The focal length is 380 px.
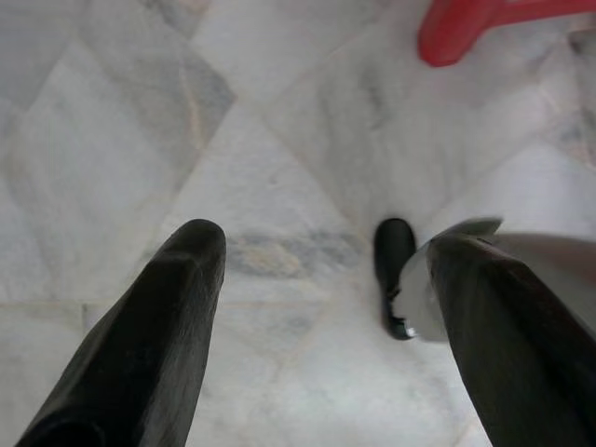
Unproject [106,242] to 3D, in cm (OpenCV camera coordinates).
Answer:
(-34.2, 3.7, 66.7)

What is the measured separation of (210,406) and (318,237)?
1.136ft

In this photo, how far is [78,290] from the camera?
672 millimetres

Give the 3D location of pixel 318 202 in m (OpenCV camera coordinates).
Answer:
(0.030, -0.032, 0.630)

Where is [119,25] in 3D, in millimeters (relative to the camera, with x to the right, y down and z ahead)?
(-318, -346, 665)

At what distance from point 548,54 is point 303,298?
55.8 centimetres

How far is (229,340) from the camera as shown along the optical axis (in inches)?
25.34

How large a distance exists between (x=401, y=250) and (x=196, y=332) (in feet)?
1.781

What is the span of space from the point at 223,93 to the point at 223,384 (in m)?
0.496

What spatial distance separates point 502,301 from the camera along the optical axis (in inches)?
2.74

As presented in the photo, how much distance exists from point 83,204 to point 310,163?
410 millimetres

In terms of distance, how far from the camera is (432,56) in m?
0.588

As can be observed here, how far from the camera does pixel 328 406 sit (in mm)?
631

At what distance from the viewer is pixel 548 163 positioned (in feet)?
1.976

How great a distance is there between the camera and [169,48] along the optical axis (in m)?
0.654

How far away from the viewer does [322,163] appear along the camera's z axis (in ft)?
2.066

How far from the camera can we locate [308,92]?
63.1cm

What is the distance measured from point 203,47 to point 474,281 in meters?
0.679

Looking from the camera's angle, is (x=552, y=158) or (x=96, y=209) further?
(x=96, y=209)

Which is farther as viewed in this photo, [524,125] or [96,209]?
[96,209]
